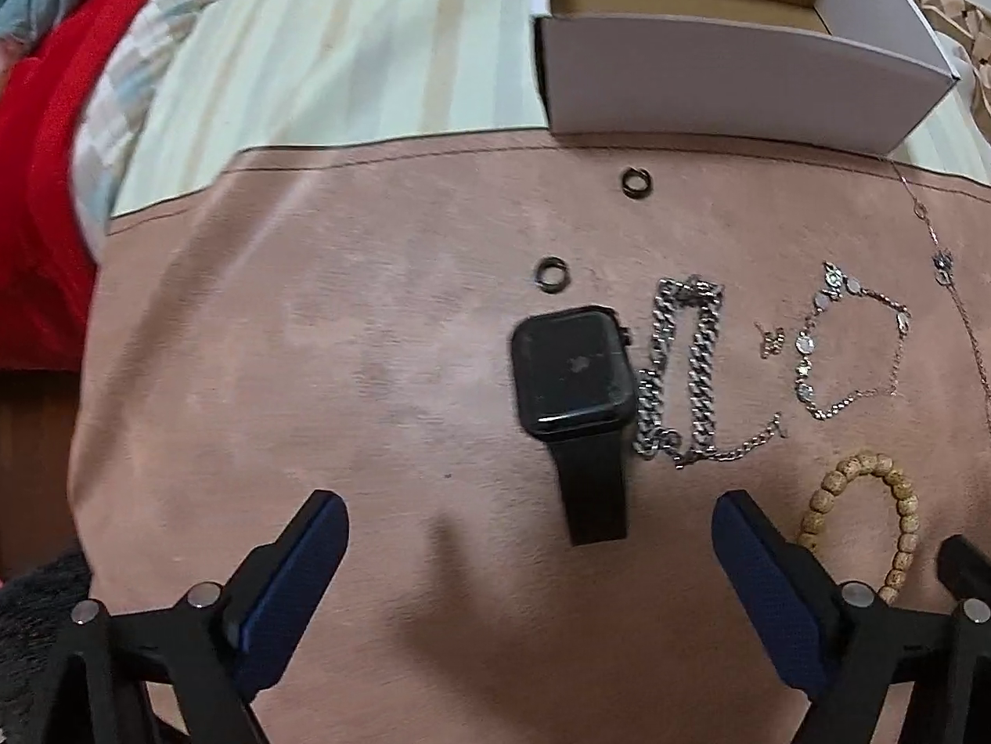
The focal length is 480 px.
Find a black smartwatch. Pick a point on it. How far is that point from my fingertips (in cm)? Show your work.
Where the fingertips would meet: at (527, 483), depth ≈ 13.1 cm
Black smartwatch: at (573, 374), depth ≈ 13.1 cm
Ahead = object depth - fingertip depth = 13.1 - 13.1 = 0.0 cm
Right of the fingertips ≈ 1.3 cm
Down from the fingertips ≈ -3.0 cm
Total distance = √(ahead² + right² + down²) = √(0.0² + 1.3² + (-3.0)²) = 3.3 cm
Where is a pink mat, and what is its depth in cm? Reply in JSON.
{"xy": [290, 374], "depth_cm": 18.6}
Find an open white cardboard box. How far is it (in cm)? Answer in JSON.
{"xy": [744, 92], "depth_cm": 15.8}
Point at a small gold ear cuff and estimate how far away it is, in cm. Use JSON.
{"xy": [770, 339], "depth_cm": 17.1}
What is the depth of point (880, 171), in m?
0.18
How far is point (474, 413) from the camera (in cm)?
17.7
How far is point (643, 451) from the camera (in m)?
0.17
